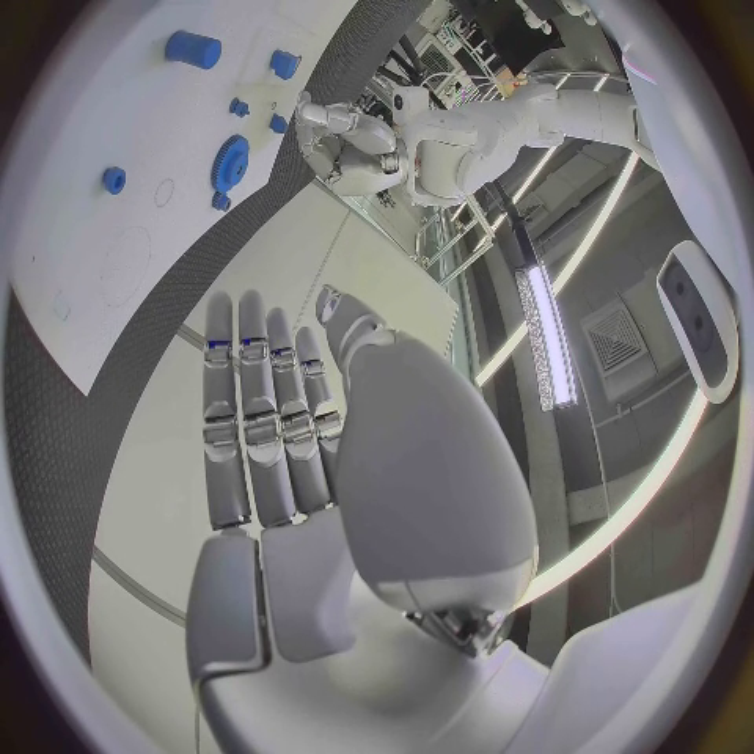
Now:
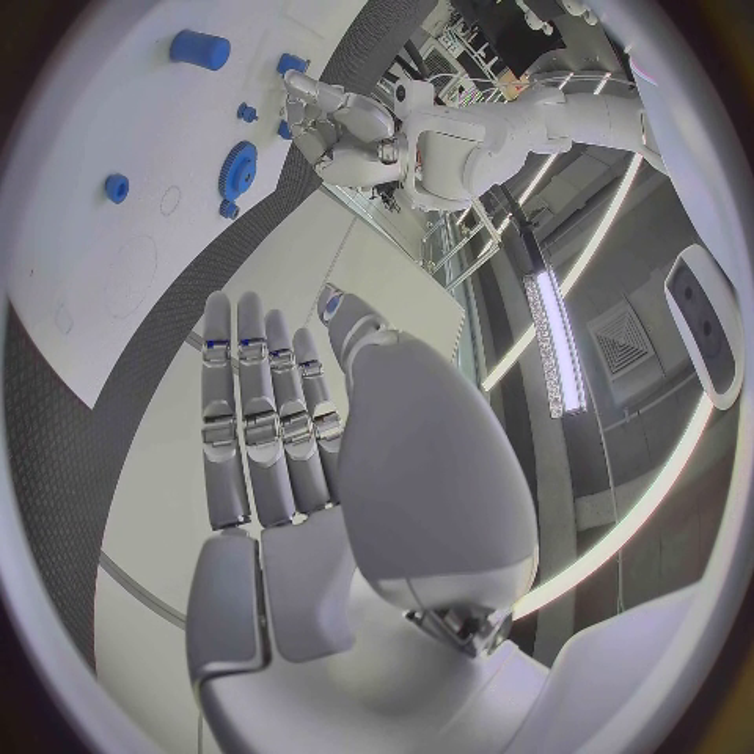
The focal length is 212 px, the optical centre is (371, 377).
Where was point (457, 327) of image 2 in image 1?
[451, 321]
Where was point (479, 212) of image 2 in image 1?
[473, 208]
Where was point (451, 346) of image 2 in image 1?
[444, 341]
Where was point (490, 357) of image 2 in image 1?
[484, 353]
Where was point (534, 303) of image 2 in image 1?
[526, 299]
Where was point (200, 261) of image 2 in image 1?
[192, 252]
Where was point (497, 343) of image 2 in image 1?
[490, 338]
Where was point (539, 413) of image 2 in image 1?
[531, 408]
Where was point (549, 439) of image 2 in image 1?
[541, 434]
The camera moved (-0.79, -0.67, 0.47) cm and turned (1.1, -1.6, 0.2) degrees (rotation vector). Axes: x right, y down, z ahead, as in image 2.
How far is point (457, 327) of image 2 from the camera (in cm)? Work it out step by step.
Same point in image 1: (451, 321)
Lens distortion: too large to triangulate
Estimated depth ≈ 146.3 cm
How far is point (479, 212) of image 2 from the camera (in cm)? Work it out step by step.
Same point in image 1: (473, 208)
Lens distortion: too large to triangulate
Estimated depth ≈ 117.4 cm
